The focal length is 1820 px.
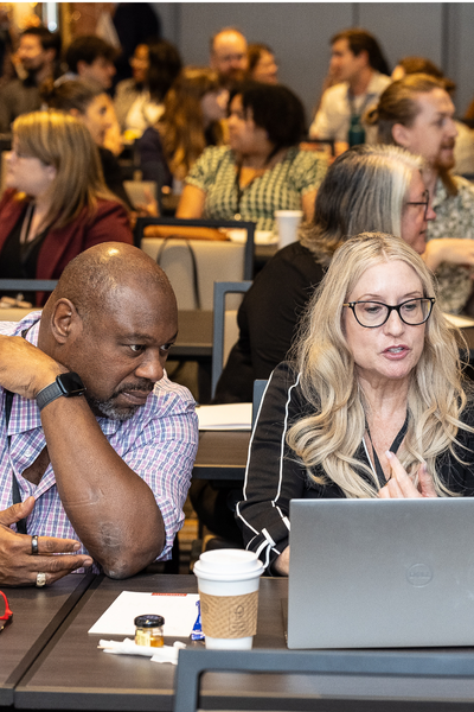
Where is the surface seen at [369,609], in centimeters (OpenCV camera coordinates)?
(16, 31, 224)

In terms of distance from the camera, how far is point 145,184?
995 cm

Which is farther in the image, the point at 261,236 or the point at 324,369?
the point at 261,236

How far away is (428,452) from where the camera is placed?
11.4 feet

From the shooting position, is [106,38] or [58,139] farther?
[106,38]

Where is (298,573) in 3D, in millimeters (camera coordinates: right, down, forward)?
(74, 265, 2217)

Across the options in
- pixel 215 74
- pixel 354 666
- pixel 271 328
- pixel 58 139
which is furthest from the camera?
pixel 215 74

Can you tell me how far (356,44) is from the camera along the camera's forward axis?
12.1m

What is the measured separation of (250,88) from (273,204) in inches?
24.5

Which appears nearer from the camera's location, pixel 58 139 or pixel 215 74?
pixel 58 139

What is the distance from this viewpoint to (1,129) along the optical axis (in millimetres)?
13281

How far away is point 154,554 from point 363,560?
3.26ft

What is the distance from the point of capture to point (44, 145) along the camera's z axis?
6902 millimetres

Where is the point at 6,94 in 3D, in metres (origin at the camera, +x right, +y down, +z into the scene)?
(-1.68, -1.90, 13.23)

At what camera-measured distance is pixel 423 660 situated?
2.16m

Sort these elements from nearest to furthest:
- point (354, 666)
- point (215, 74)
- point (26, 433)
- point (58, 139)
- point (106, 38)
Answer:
1. point (354, 666)
2. point (26, 433)
3. point (58, 139)
4. point (215, 74)
5. point (106, 38)

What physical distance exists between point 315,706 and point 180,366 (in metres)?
4.48

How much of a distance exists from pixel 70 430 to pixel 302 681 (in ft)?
3.60

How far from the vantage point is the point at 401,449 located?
353cm

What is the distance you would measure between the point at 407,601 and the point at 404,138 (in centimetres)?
517

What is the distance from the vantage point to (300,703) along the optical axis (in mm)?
2035

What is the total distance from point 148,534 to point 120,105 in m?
11.7

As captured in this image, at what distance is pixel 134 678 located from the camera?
2.24 meters
